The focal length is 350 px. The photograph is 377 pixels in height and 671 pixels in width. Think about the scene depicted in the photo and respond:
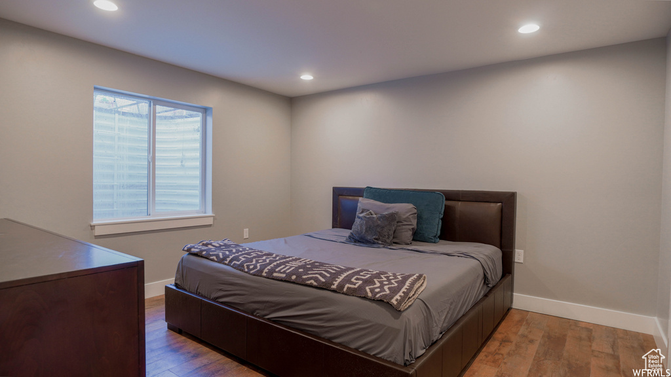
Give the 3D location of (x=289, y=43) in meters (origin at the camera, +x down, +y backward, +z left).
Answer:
(-1.24, -2.96, 0.39)

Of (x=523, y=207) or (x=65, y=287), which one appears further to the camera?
(x=523, y=207)

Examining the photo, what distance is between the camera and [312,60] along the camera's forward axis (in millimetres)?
3367

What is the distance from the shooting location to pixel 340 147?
4.47 metres

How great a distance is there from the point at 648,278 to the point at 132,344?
138 inches

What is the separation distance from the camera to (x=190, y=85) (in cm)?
375

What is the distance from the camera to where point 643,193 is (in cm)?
274

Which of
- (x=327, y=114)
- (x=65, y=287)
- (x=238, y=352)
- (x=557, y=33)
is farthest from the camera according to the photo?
(x=327, y=114)

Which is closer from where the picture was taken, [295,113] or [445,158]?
[445,158]

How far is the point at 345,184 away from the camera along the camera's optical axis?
443 centimetres

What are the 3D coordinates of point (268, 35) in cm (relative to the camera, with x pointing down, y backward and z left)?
(-123, -279, 54)

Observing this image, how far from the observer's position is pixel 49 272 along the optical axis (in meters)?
0.91

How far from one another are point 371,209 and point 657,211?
88.8 inches

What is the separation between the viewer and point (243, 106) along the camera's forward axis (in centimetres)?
429

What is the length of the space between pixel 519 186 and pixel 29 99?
423cm

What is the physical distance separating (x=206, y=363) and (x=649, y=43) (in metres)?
4.00

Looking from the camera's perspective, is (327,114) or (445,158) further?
(327,114)

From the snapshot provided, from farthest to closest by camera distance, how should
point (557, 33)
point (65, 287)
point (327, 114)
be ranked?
point (327, 114)
point (557, 33)
point (65, 287)

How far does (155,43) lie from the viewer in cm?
299

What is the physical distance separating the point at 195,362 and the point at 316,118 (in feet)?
10.8

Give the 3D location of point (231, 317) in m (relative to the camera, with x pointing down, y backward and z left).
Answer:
(0.81, -2.18, 0.65)

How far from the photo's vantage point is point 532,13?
234 cm

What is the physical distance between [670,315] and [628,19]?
1938 millimetres
